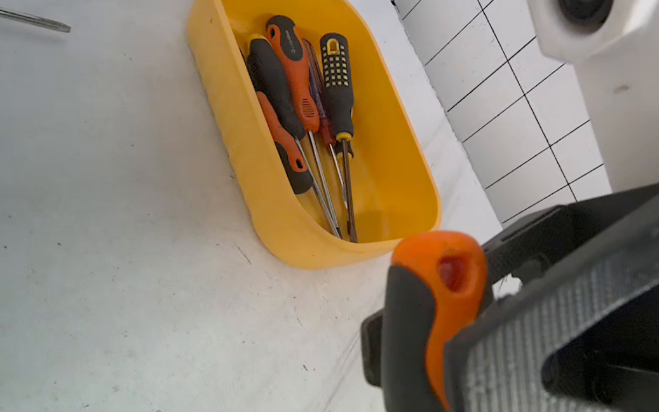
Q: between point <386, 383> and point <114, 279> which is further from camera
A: point <114, 279>
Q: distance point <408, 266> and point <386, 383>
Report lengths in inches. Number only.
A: 0.8
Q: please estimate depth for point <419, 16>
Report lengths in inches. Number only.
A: 27.5
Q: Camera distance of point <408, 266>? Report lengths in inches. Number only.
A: 2.9
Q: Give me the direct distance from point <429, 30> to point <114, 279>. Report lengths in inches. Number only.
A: 23.0
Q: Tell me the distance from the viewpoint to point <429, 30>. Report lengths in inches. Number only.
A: 27.1
